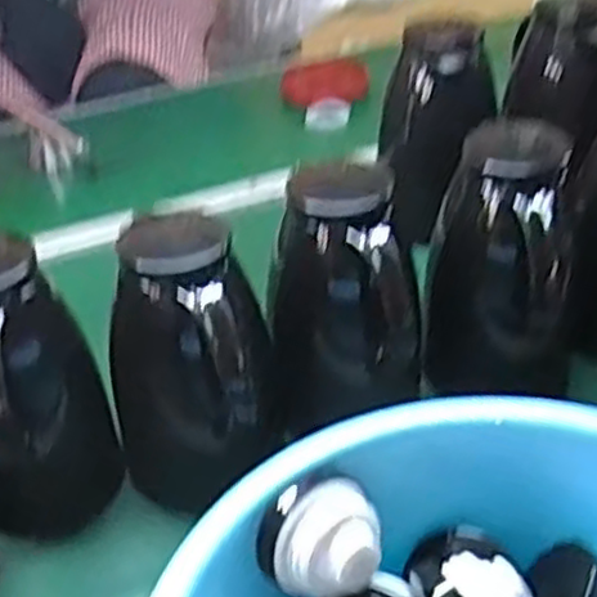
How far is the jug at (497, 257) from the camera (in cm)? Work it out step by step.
Edges: (502, 116), (494, 395)
True size ≈ 22.0 cm
Apparent size = √((502 - 494)² + (395 - 116)²) = 279 px
Focal length ≈ 900 px
Distance = focal length × true size / apparent size = 900 × 22.0 / 279 = 71.0 cm
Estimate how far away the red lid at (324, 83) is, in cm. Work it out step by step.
Edges: (279, 90), (369, 79)
True size ≈ 12.0 cm
Apparent size = √((369 - 279)² + (90 - 79)²) = 91 px
Distance = focal length × true size / apparent size = 900 × 12.0 / 91 = 118.7 cm
